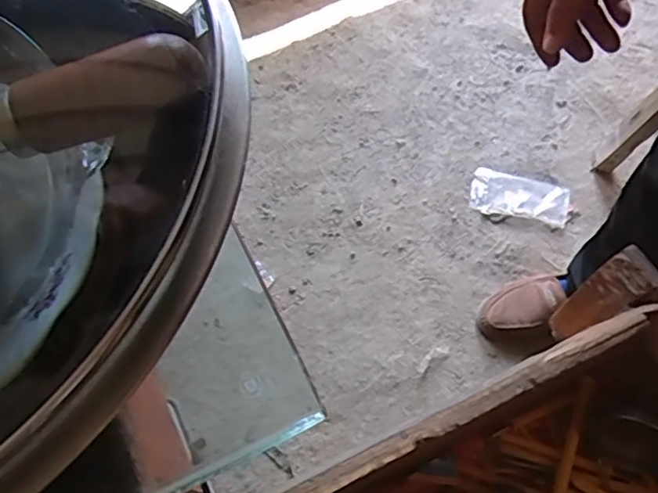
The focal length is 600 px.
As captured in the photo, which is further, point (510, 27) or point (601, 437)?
point (510, 27)

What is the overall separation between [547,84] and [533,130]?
117 millimetres

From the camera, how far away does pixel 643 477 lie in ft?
1.317

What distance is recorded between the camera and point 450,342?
100.4 centimetres

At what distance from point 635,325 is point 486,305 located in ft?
2.210

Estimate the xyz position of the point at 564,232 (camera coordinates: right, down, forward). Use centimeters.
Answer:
(43.9, -2.7, 111.6)

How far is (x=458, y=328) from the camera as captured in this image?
39.90 inches

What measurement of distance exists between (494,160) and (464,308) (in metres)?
0.322

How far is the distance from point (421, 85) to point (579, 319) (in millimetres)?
916

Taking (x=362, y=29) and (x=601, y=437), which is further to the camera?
(x=362, y=29)

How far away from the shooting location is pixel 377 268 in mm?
1063

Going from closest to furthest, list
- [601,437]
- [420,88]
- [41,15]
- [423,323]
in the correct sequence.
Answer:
[41,15] → [601,437] → [423,323] → [420,88]

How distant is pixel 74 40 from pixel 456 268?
85.1 centimetres

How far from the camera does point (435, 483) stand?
0.392 m

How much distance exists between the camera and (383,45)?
1.287 m

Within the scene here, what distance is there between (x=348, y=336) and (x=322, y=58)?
62.1 centimetres

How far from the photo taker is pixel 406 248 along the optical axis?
3.607 feet

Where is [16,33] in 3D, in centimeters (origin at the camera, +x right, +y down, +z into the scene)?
(-13.9, -9.5, 26.7)

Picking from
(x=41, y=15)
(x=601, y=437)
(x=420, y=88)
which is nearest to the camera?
(x=41, y=15)

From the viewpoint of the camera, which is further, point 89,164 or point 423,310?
point 423,310

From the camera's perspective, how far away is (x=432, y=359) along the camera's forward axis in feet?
3.256

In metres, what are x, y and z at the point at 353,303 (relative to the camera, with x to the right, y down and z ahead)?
(0.043, 0.098, 1.038)

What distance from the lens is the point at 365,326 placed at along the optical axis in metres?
1.022
